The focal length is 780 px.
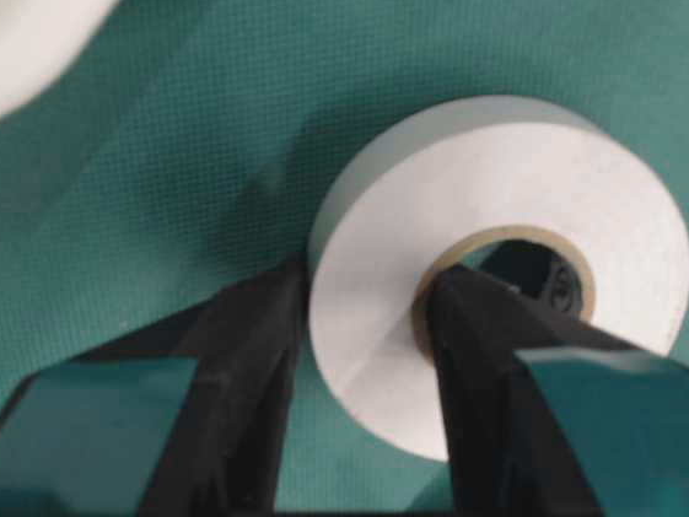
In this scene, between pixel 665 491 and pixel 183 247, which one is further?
pixel 183 247

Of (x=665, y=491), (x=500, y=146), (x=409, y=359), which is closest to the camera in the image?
(x=665, y=491)

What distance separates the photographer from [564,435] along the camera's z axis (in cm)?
7.7

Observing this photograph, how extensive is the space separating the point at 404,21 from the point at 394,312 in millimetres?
54

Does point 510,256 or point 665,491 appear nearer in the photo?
point 665,491

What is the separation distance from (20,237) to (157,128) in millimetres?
35

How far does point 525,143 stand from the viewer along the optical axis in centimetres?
13.3

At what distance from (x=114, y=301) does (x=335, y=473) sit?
0.069 m

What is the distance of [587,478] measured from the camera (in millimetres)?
72

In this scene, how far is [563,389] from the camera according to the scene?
8.4 cm

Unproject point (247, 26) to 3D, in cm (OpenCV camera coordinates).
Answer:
(-1.8, -4.2, 14.1)

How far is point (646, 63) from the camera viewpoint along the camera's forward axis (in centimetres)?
15.6

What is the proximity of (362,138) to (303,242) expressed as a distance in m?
0.025

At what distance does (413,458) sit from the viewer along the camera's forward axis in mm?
192

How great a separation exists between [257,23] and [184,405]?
0.081m

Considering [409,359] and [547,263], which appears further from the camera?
[547,263]

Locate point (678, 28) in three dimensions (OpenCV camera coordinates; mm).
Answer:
(66, -45, 154)

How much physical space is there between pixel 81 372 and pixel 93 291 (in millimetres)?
73

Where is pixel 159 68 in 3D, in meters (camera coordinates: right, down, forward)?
(-0.034, -0.035, 0.142)

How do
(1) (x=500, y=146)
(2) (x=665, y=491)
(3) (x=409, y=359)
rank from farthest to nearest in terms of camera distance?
(3) (x=409, y=359) → (1) (x=500, y=146) → (2) (x=665, y=491)

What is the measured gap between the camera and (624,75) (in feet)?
0.513

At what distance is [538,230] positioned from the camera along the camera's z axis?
142 mm

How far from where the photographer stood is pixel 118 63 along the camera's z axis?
0.140 metres
